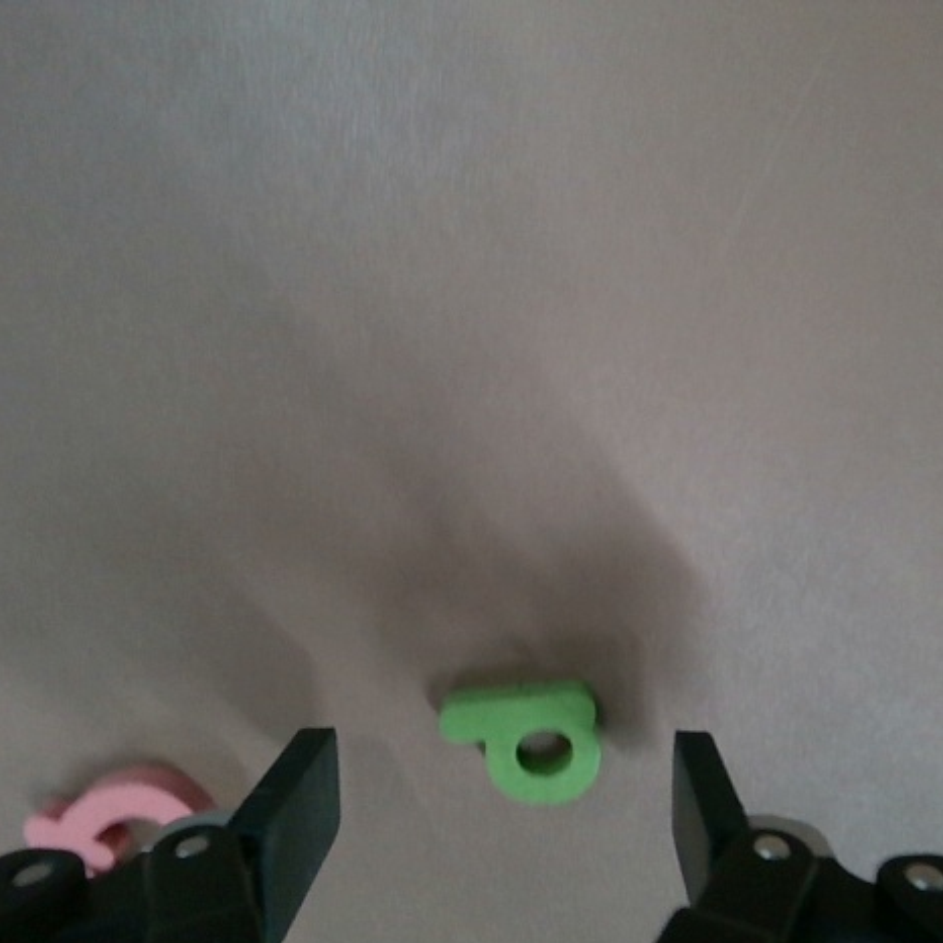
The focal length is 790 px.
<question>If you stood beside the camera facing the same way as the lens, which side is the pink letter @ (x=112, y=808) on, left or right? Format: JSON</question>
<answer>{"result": "left"}</answer>
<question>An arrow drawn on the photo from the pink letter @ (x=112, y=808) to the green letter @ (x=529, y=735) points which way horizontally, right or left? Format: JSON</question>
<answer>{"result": "right"}</answer>
